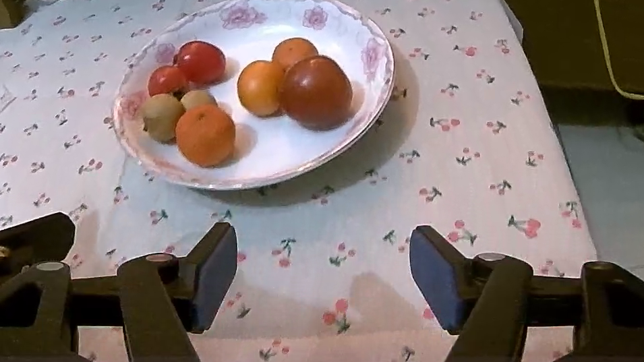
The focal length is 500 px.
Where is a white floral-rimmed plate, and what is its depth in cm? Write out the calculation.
Position in the image: (275, 149)
Edge pixels: (114, 130), (391, 52)
Span in the image = sqrt((391 - 114)**2 + (130 - 52)**2) = 288 px
Real span ~ 17.5 cm
Distance from the camera = focal length * real span / span in the image = 500 * 17.5 / 288 = 30.4 cm
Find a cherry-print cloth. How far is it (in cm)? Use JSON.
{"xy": [13, 118], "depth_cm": 34.4}
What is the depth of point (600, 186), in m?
0.581
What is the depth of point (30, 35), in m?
0.430
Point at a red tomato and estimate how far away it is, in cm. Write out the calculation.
Position in the image: (200, 61)
Edge pixels: (186, 43), (218, 81)
Span in the image = sqrt((218 - 186)**2 + (81 - 43)**2) = 50 px
Real span ~ 3.4 cm
Distance from the camera = focal length * real span / span in the image = 500 * 3.4 / 50 = 34.0 cm
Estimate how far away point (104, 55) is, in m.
0.391
